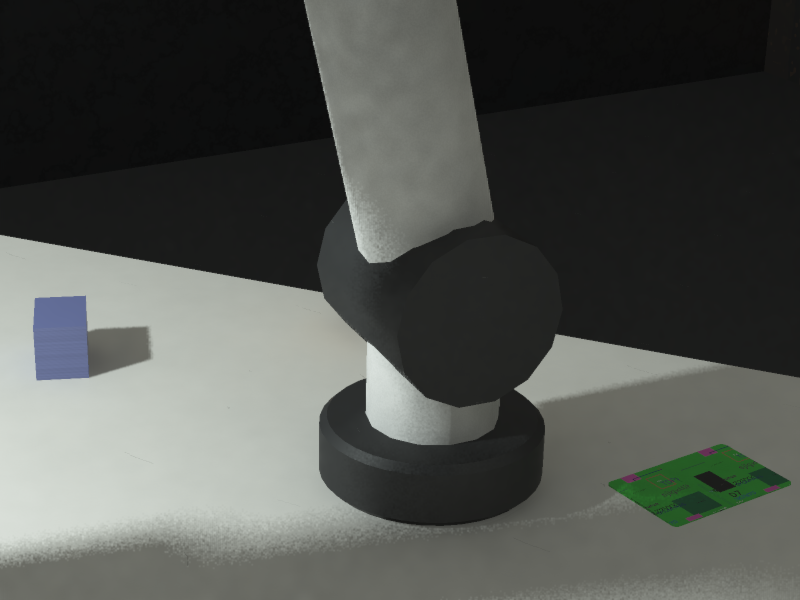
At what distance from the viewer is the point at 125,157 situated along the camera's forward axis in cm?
372.3

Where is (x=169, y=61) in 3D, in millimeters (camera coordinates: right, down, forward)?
(-490, -507, 3696)

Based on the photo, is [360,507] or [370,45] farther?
[360,507]

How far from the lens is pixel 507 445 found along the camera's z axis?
0.892 m

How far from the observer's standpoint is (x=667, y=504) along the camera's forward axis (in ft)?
2.981

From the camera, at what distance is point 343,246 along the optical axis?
2.920 feet

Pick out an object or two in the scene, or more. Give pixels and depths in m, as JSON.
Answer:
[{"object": "card", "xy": [699, 484], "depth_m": 0.929}]

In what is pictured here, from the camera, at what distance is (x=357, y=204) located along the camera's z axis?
0.849 metres

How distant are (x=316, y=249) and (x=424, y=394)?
8.146 ft

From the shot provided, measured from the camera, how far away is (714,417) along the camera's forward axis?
1.005m

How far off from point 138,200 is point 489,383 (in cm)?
275.8

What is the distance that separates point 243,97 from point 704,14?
1292mm

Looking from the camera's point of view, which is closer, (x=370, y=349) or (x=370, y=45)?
(x=370, y=45)

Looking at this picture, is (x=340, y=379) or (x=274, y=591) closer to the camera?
(x=274, y=591)

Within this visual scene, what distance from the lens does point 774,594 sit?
833mm

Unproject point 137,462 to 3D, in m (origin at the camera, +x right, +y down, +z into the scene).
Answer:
(-0.142, 0.088, 0.939)

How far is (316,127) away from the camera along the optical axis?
12.926 feet

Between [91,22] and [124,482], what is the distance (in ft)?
9.130
